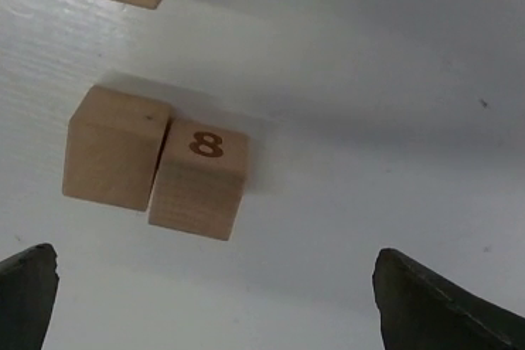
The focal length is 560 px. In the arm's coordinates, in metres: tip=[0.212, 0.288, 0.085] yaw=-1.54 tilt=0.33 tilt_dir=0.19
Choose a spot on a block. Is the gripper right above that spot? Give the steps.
Block: pixel (204, 160)
Where the gripper would land: (226, 176)
Error right in the picture ≈ -0.007 m
Error up in the picture ≈ 0.004 m
Picture right, in the arm's axes = (cos(yaw), sin(yaw)) = (cos(-1.54), sin(-1.54)) = (0.031, -1.000)
Picture up, in the arm's axes = (-sin(yaw), cos(yaw)) = (1.000, 0.031)
Move = error right · picture right + error up · picture up = -0.007 · (0.031, -1.000) + 0.004 · (1.000, 0.031) = (0.004, 0.007) m
New position = tip + move = (0.212, 0.288) + (0.004, 0.007) = (0.216, 0.295) m
Distance to move = √(0.004² + 0.007²) = 0.008 m
Lined up (within 0.02 m)? 0.008 < 0.02, so yes
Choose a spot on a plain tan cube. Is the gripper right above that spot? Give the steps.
Plain tan cube: pixel (116, 131)
Where the gripper would land: (226, 176)
Error right in the picture ≈ -0.035 m
Error up in the picture ≈ 0.016 m
Picture right, in the arm's axes = (cos(yaw), sin(yaw)) = (cos(-1.54), sin(-1.54)) = (0.031, -1.000)
Picture up, in the arm's axes = (-sin(yaw), cos(yaw)) = (1.000, 0.031)
Move = error right · picture right + error up · picture up = -0.035 · (0.031, -1.000) + 0.016 · (1.000, 0.031) = (0.015, 0.035) m
New position = tip + move = (0.212, 0.288) + (0.015, 0.035) = (0.227, 0.323) m
Distance to move = √(0.015² + 0.035²) = 0.038 m
Lined up (within 0.02 m)? 0.038 ≥ 0.02, so no
